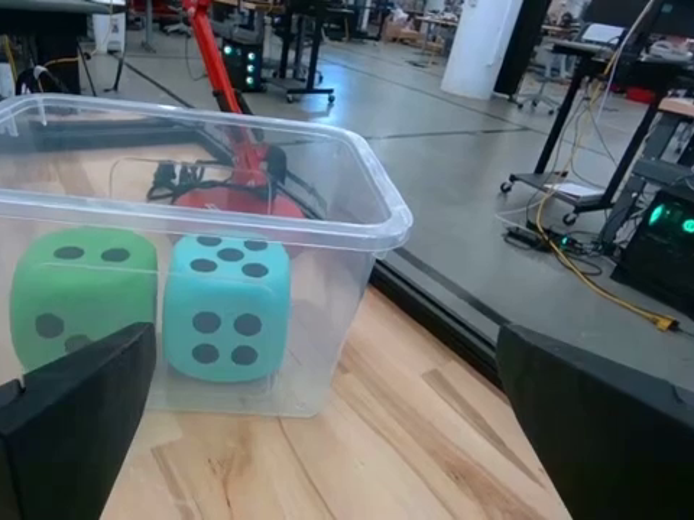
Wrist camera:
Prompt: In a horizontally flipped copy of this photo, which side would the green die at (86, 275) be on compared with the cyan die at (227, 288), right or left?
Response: right

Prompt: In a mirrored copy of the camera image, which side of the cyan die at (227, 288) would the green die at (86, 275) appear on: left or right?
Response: right

